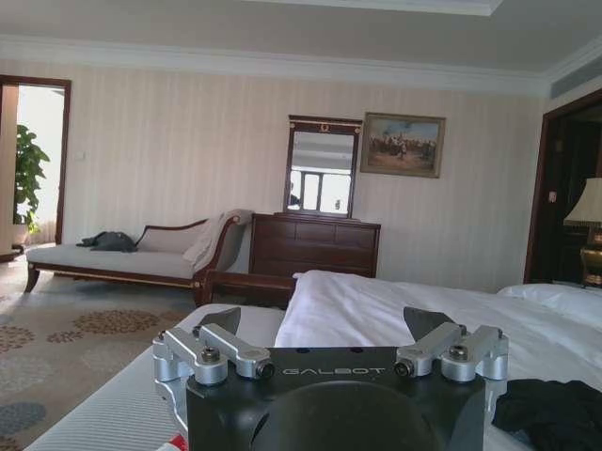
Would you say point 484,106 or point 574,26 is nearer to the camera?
point 574,26

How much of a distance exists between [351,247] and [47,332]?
236.9cm

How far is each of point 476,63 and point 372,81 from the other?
1005mm

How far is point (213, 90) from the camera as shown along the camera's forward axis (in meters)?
3.830

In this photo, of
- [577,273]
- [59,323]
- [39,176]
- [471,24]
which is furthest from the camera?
[39,176]

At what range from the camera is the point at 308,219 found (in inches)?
132.29

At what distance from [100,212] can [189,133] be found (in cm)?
127.8

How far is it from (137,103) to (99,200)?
110.4 cm

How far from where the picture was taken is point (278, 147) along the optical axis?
3830 mm

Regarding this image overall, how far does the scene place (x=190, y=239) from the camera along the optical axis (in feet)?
12.335

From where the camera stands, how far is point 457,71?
12.214 ft

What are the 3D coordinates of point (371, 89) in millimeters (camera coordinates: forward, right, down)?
(3771, 695, -1443)

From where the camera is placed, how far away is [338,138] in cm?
375.4

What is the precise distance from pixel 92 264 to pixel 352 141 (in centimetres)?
267.5

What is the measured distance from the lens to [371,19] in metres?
2.946

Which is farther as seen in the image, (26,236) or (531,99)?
(26,236)

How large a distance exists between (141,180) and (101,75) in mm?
1189

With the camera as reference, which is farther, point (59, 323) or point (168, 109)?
point (168, 109)

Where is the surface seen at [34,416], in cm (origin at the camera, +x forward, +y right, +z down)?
(148.6, -108.6, 75.2)

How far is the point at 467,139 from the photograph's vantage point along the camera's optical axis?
375.3cm

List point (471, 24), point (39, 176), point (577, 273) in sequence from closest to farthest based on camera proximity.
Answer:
1. point (471, 24)
2. point (577, 273)
3. point (39, 176)

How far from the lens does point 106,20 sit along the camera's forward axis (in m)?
3.332

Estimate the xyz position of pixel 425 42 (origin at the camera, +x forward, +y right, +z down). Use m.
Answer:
(3.255, 1.084, -1.667)
